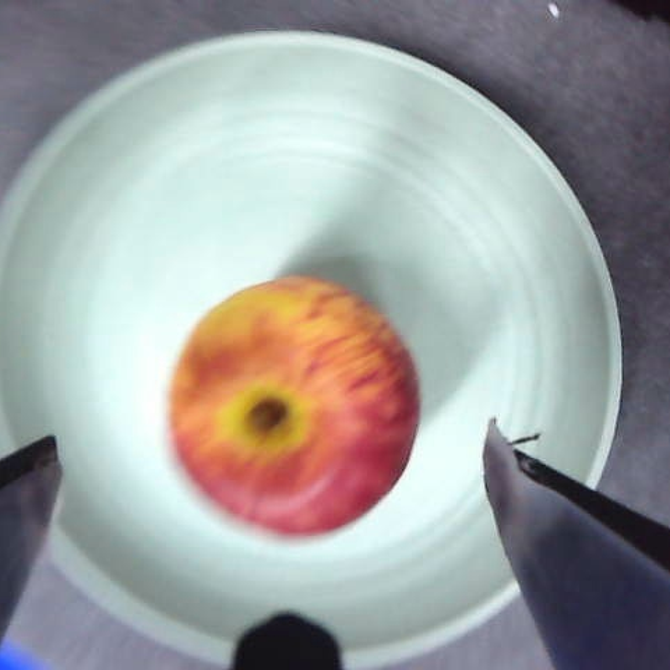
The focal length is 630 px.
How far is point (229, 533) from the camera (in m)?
0.224
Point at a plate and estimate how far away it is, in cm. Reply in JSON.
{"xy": [240, 161], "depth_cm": 21.0}
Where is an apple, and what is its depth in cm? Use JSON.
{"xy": [296, 383], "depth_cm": 15.1}
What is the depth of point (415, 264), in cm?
21.1
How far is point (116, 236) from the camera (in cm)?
21.6
